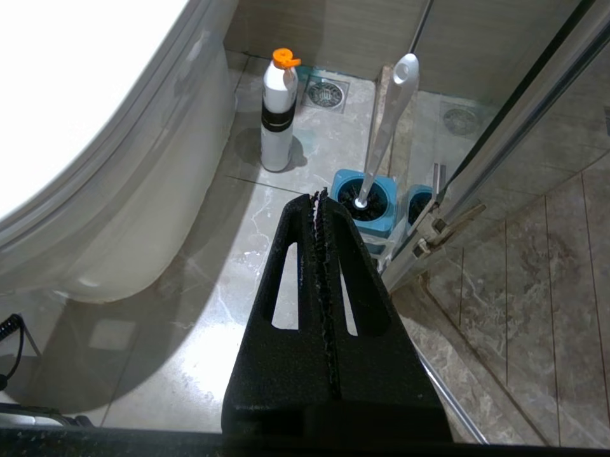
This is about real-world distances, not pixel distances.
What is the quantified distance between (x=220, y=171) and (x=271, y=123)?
0.566 feet

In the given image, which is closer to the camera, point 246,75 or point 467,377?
point 467,377

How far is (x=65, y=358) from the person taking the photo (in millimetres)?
623

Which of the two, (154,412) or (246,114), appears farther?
(246,114)

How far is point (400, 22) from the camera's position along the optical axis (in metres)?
0.815

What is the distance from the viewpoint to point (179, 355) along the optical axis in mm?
642

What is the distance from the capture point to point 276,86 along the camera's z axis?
0.623m

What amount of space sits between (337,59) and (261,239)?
45.9cm

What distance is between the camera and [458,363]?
2.223ft

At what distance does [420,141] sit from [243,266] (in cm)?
42.8

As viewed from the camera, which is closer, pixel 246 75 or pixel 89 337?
pixel 89 337

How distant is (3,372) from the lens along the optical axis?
601 mm

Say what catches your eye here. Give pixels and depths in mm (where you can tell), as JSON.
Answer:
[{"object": "glass shower door", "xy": [499, 139]}, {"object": "orange cap", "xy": [283, 58], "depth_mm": 600}]

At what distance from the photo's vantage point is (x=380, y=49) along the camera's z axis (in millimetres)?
876

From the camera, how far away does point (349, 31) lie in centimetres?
85.6

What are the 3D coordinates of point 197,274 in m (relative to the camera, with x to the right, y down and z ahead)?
(-0.188, 0.080, 0.706)

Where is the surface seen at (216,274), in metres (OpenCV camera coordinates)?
(-0.156, 0.080, 0.709)

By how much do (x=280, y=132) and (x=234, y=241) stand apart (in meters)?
0.211
